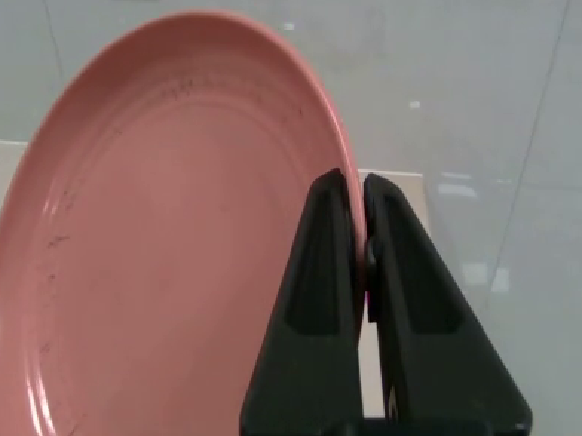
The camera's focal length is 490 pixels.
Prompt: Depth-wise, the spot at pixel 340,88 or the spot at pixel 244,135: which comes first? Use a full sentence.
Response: Comparing how far the spot at pixel 340,88 and the spot at pixel 244,135 are from the camera, the nearer is the spot at pixel 244,135.

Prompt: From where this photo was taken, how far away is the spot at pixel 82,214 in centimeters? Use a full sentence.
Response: Measured from the camera, the spot at pixel 82,214 is 17.9 centimeters away.

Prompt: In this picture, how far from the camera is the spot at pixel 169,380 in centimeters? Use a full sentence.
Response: The distance between the camera and the spot at pixel 169,380 comes out to 15.5 centimeters.

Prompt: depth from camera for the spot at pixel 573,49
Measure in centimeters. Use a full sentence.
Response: The distance from the camera to the spot at pixel 573,49 is 62.1 centimeters.

